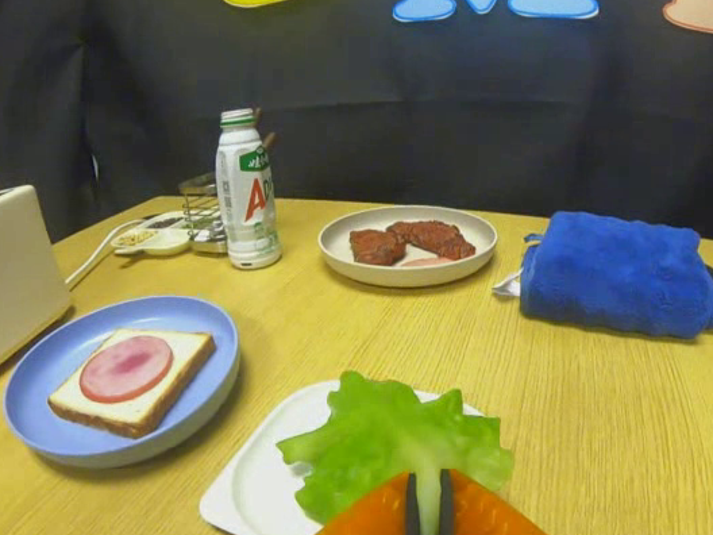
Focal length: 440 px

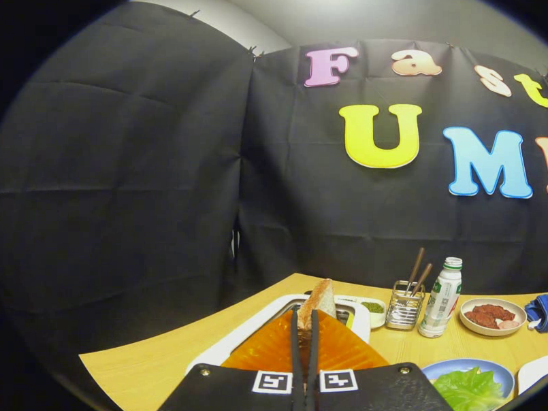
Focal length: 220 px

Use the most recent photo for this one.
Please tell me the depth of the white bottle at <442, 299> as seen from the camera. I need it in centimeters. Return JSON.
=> {"result_cm": 28.1}
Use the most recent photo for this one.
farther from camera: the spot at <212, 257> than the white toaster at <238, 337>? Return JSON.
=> {"result": true}
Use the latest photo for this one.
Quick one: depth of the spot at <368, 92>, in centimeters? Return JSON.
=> {"result_cm": 73.0}
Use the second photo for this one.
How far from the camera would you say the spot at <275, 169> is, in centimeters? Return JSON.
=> {"result_cm": 86.3}
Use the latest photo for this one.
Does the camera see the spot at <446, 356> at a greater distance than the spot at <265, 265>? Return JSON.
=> {"result": false}
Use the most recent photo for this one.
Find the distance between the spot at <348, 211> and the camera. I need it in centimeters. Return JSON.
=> {"result_cm": 73.1}
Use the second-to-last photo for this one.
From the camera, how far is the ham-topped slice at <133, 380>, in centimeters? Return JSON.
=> {"result_cm": 27.6}
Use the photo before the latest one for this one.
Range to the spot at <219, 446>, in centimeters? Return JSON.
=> {"result_cm": 24.0}
